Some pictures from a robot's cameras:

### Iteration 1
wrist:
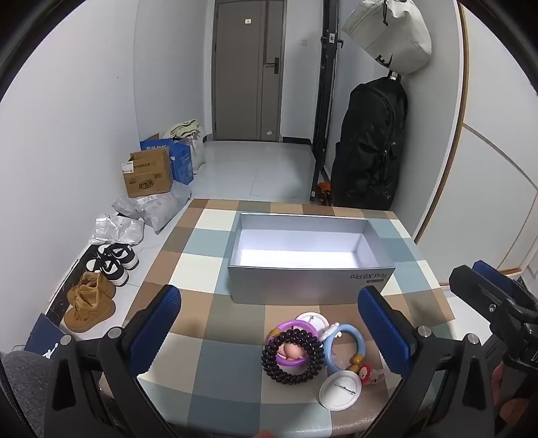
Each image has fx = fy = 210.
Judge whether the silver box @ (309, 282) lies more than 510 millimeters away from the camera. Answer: No.
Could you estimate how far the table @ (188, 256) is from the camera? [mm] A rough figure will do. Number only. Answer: 284
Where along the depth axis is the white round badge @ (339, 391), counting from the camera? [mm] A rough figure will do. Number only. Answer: 138

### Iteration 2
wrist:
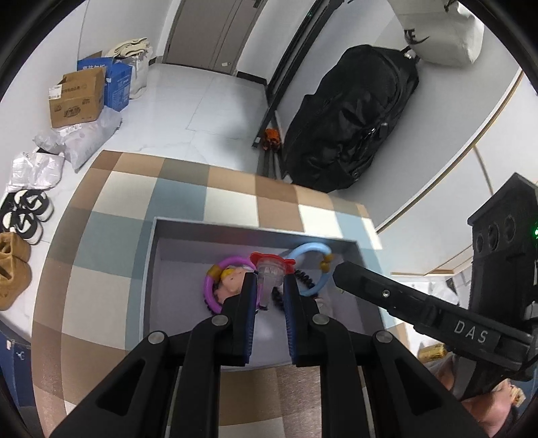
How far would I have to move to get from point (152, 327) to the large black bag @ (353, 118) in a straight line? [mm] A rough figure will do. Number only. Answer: 467
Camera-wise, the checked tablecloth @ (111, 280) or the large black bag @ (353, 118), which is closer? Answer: checked tablecloth
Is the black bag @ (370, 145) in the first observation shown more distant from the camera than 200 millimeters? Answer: Yes.
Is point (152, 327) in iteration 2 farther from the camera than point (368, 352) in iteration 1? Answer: No.
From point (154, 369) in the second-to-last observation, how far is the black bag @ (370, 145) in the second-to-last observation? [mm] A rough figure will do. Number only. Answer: 615
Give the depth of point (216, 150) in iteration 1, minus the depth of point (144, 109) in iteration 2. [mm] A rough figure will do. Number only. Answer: 1146
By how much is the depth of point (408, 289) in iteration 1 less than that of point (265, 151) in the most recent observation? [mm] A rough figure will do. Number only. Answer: 831
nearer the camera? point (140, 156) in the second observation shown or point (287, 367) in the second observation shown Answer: point (287, 367) in the second observation shown
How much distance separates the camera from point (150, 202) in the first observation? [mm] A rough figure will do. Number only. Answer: 967
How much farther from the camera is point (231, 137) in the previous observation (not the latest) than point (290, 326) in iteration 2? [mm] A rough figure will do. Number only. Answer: 2346
